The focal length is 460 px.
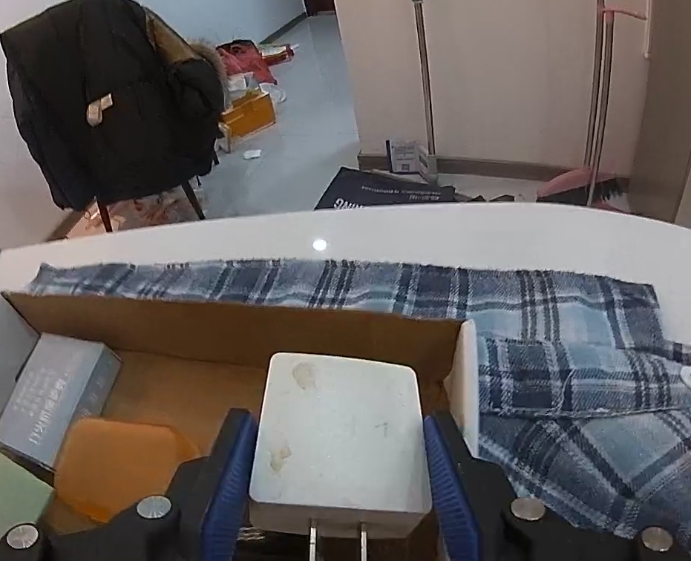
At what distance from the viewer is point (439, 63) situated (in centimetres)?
124.8

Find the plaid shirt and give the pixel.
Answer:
[671,417]

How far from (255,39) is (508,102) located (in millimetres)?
2464

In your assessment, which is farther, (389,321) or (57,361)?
(57,361)

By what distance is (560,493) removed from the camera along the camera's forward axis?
13.2 cm

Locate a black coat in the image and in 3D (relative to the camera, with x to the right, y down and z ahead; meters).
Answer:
(114, 98), at (-0.632, -0.513, 1.075)

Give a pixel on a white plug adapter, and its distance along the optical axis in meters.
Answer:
(337, 447), 0.112 meters

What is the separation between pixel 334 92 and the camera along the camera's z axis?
2.266 meters

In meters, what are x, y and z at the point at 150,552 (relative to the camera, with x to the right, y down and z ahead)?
(-0.034, 0.047, 0.064)

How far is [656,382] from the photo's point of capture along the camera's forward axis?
0.471ft

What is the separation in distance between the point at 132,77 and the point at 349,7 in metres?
0.669

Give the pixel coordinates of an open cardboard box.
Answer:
[218,320]

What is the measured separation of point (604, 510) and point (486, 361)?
2.98 inches

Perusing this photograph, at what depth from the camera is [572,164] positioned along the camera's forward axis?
1337mm

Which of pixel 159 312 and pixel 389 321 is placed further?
pixel 159 312

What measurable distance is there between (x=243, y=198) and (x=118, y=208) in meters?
0.536

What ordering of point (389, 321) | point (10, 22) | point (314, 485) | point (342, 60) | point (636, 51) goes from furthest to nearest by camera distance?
point (342, 60), point (10, 22), point (636, 51), point (389, 321), point (314, 485)

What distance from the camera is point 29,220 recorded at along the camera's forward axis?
158.3 cm

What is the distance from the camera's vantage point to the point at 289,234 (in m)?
0.263

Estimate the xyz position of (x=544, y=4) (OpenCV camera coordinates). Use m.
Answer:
(0.555, -0.776, 1.014)

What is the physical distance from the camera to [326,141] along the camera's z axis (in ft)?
6.203
